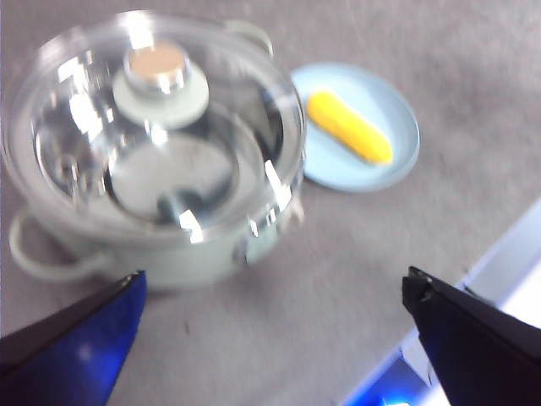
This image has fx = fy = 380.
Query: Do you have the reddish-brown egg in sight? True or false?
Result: false
Query: Give a pixel on a plate, and its distance along the optical axis in cm.
Result: (401,156), 49 centimetres
Query: Give the true size of the corn along its longest axis. (Unit: cm) Round it.
Result: 13 centimetres
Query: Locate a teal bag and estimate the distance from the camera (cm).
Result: not visible
Query: Please report the distance between the lens and the lidded steamer located at (153,152). (Unit: cm) Round it.
Result: 42 centimetres
